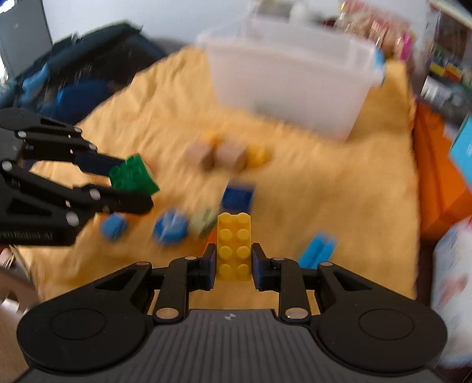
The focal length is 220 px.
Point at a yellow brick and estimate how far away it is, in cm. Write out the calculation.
Location: (233, 242)
Edge pixels: (233, 215), (233, 280)
Apparent span = 280 - 215 = 65 px
True span ≈ 4.1 cm
Distance from the camera = focal length * true span / apparent span = 220 * 4.1 / 65 = 13.9 cm
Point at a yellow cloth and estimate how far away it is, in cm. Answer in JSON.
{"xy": [354, 189], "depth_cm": 24.4}
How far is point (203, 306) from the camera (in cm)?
17.7
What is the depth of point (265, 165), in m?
0.28
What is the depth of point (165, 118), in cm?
33.6
